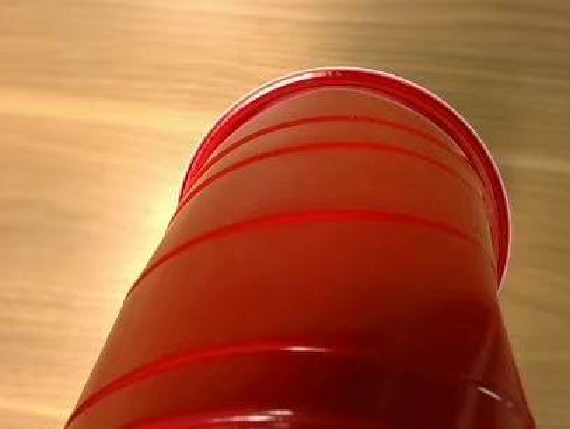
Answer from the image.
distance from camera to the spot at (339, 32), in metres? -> 0.254 m.
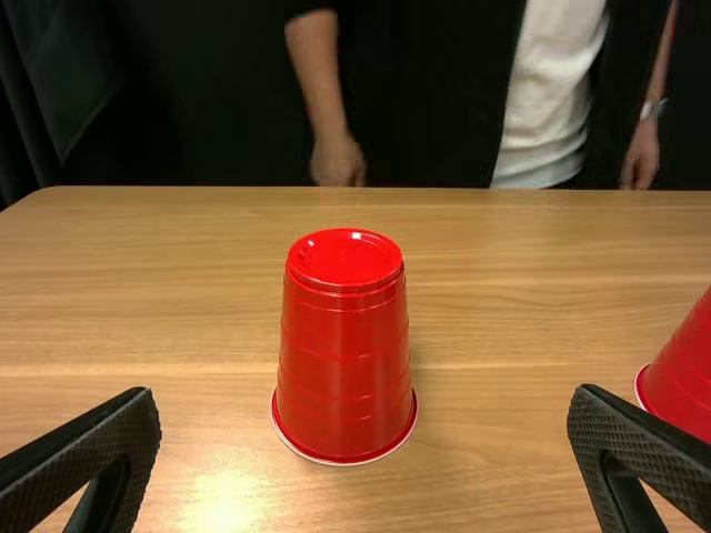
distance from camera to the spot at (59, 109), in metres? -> 0.617 m.
